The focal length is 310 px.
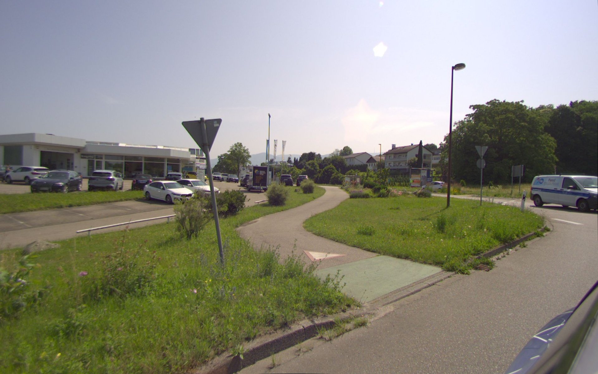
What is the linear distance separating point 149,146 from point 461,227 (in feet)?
183

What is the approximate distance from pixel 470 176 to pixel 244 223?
77766 millimetres

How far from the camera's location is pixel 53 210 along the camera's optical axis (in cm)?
1771

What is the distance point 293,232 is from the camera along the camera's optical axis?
10245mm

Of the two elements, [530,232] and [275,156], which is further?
[275,156]

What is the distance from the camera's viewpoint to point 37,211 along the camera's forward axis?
1743 cm

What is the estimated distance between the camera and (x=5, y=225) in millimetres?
13843

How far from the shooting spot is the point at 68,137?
134ft

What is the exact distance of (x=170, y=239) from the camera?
9.58 metres

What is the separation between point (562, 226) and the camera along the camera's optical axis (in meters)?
10.3

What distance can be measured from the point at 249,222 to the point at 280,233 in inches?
128

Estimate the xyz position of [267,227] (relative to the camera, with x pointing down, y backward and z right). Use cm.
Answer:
(158, -1156, -104)

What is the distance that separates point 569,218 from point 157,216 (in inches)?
734

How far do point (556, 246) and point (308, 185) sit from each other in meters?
23.4

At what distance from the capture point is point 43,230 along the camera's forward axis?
1297cm

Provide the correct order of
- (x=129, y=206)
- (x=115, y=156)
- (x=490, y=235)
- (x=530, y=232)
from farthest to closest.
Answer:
1. (x=115, y=156)
2. (x=129, y=206)
3. (x=530, y=232)
4. (x=490, y=235)

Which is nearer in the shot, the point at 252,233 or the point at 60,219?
the point at 252,233

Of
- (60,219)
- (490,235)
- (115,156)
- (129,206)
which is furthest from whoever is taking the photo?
(115,156)

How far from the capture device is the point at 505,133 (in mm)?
76651

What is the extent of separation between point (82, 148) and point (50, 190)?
2690cm

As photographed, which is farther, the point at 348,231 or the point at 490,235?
the point at 348,231

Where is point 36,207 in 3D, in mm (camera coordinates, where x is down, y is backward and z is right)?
(1347, -17863, -14923)

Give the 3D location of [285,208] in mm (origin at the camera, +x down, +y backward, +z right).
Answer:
(1383, -18179, -536)
